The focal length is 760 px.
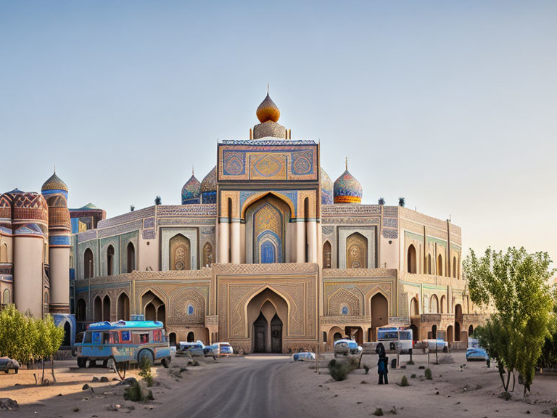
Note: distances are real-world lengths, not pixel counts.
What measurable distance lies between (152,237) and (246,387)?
27699mm

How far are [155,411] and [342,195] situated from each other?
39.2 metres

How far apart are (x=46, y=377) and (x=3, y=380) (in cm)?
154

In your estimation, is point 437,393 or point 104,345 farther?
point 104,345

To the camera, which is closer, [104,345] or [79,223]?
[104,345]

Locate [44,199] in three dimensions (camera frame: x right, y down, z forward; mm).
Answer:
(-13615, -527, 44399)

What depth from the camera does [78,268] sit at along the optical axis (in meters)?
59.0

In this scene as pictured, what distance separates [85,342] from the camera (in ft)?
97.8

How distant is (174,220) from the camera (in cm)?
5107

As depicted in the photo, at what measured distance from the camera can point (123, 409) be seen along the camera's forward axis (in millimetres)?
19489

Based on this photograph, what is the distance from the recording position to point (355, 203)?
52.8 meters

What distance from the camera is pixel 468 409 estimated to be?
18.9m

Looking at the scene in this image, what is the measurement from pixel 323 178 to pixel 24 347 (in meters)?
30.7

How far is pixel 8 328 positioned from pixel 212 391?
9558 millimetres

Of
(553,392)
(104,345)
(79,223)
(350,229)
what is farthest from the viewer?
(79,223)

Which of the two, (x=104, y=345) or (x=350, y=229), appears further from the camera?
(x=350, y=229)

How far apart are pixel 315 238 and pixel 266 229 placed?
3.49 meters

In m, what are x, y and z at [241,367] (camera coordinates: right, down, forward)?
(-1.63, 6.91, 33.28)

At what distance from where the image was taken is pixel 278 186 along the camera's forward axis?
49.1 m

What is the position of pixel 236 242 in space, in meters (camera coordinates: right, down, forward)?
(-2.69, 2.09, 48.34)

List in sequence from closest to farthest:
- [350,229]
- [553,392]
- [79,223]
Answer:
[553,392]
[350,229]
[79,223]

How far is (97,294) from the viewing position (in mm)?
50935

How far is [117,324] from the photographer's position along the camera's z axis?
29.0 m
